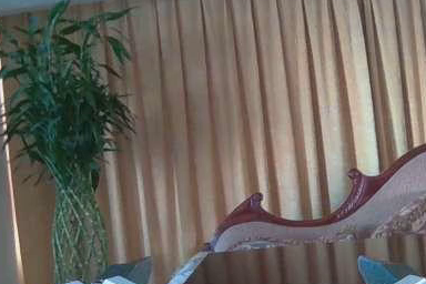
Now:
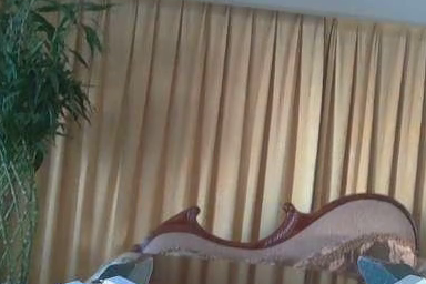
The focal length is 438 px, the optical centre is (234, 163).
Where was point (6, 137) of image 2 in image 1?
[58, 163]
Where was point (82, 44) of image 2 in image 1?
[110, 56]
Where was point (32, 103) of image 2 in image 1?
[76, 126]
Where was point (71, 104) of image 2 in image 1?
[113, 118]
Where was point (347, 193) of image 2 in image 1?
[416, 145]
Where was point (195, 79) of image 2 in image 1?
[229, 63]
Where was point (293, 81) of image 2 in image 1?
[331, 40]
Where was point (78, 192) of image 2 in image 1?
[140, 202]
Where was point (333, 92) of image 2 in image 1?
[377, 41]
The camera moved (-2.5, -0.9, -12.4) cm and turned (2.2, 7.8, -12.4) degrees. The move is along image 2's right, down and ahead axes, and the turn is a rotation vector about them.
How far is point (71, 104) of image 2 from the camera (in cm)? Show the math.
In image 1: (113, 118)
Lens distortion: small
With the camera's turn undone = (113, 118) rotated by (-2.2, -7.8, 12.4) degrees = (59, 101)
Parallax in x = 59 - 71 = -12 px
Pixels from centre = 59 - 234 = -175 px
Depth = (focal length * move right - pixels from centre * move ahead) / parallax = (438 * (-2.5) - (-175) * (-12.4)) / (-12) = (-1095 - 2170) / (-12) = -3265 / (-12) = 272.1 cm
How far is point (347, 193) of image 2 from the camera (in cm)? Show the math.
In image 1: (416, 145)
Lens distortion: small
With the camera's turn undone = (416, 145) rotated by (-2.2, -7.8, 12.4) degrees = (348, 194)
Parallax in x = 348 - 347 = 1 px, too small to triangulate
Depth by eye: about 319.9 cm
